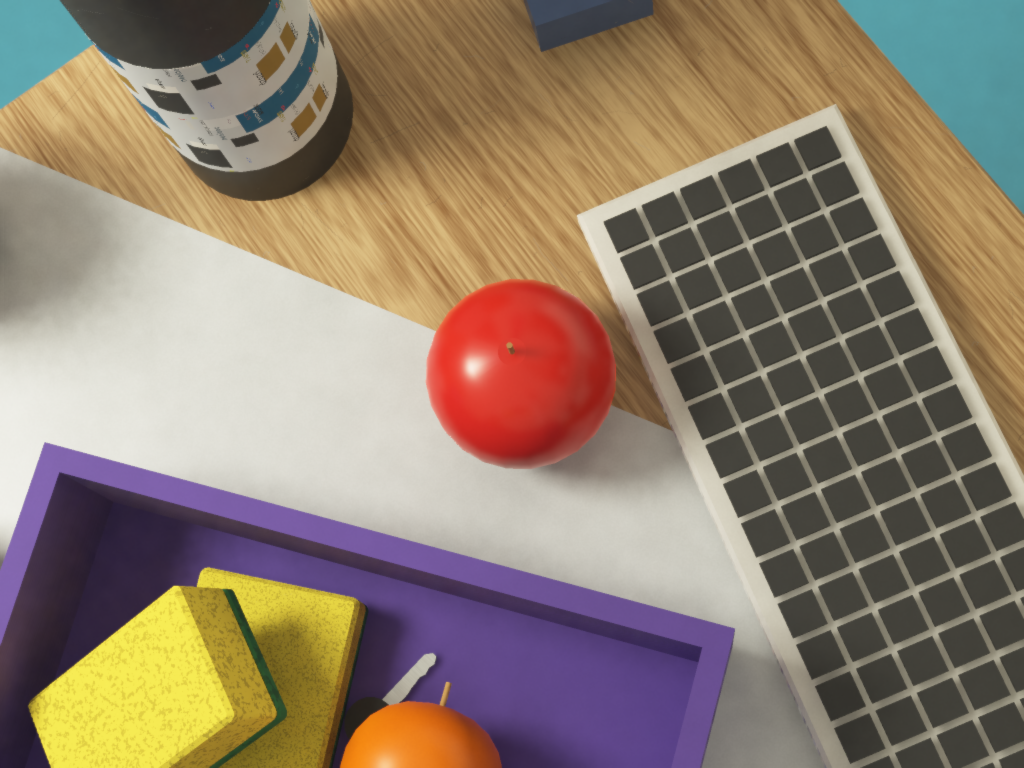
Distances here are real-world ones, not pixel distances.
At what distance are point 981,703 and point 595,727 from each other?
0.164 meters

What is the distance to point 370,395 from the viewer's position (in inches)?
32.75

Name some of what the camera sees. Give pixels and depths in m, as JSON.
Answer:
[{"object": "sponge", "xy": [163, 690], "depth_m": 0.725}]

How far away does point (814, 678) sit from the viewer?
0.764 m

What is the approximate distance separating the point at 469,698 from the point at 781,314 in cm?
22.0

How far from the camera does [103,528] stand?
2.708ft

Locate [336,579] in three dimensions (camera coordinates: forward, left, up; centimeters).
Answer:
(81.0, 7.9, -8.8)

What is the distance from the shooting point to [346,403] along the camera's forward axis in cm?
83.2

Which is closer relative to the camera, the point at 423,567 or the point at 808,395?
the point at 423,567

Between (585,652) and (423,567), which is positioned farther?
(585,652)

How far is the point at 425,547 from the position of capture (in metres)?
0.736

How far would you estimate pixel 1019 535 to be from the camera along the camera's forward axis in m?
0.769

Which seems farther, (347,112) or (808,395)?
(347,112)

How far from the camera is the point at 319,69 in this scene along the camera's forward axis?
2.610 feet

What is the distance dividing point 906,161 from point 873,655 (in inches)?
9.07

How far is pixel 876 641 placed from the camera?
76.5cm

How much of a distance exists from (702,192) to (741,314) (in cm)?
6.0

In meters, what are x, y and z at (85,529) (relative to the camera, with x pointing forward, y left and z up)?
(0.804, 0.191, -0.065)
